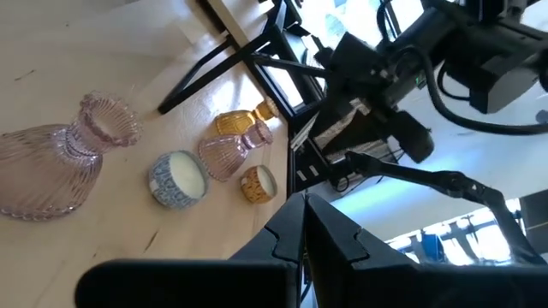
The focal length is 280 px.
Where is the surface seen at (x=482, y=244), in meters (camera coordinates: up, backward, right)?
(-0.836, -2.613, 1.963)

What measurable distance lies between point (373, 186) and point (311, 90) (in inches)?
86.63

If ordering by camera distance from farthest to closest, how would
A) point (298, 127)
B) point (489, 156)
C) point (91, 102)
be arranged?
point (489, 156), point (298, 127), point (91, 102)

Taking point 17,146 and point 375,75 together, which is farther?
point 375,75

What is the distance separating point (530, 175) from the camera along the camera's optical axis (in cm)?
226.1

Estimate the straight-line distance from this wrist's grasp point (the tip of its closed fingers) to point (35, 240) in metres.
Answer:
0.191

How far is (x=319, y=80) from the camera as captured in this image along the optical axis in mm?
1038

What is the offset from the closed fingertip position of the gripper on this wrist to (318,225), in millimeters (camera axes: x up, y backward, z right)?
(-1, 30, 2)

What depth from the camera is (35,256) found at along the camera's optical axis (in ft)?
0.592

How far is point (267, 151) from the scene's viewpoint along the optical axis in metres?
0.594

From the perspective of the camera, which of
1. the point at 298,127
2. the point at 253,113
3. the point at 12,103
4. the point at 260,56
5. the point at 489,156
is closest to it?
the point at 12,103

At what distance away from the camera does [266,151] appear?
592mm

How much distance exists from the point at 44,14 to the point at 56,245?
0.737 ft

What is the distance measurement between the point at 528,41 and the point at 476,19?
54 mm

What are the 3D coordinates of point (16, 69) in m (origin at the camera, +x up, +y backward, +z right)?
(0.070, -0.221, -0.210)

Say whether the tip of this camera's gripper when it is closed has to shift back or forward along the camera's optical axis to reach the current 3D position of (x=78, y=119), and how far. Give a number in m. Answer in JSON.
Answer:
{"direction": "forward", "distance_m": 0.053}

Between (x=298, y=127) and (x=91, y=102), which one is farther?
(x=298, y=127)

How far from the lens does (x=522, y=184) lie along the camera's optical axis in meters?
2.275

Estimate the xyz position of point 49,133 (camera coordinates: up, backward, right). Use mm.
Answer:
(15, -180, -149)

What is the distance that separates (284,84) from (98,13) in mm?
666

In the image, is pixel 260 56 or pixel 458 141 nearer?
pixel 260 56

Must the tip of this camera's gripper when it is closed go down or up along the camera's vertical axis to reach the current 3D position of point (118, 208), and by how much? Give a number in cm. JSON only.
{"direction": "down", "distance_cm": 2.7}

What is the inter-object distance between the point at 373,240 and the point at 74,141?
18.4 cm

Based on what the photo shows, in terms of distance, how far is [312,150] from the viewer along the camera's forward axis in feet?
2.838

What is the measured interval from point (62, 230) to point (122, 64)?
209 mm

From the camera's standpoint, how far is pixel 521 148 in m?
2.311

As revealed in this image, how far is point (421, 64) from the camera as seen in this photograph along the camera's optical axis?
28.6cm
